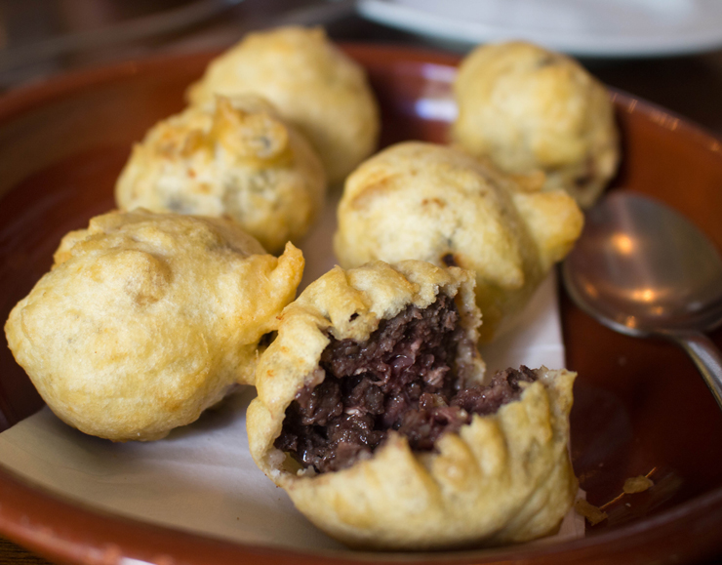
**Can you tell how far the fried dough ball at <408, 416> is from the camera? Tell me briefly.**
14.1 centimeters or so.

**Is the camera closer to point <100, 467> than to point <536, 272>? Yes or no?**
yes

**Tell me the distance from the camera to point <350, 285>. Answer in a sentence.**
It's roughly 14.9 centimeters from the lens.

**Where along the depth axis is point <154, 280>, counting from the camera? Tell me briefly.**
Depth: 15.1 centimeters.

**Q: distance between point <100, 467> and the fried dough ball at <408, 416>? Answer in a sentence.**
That's roughly 5.1 centimeters.

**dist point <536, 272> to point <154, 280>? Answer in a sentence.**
My estimate is 7.2 centimeters.

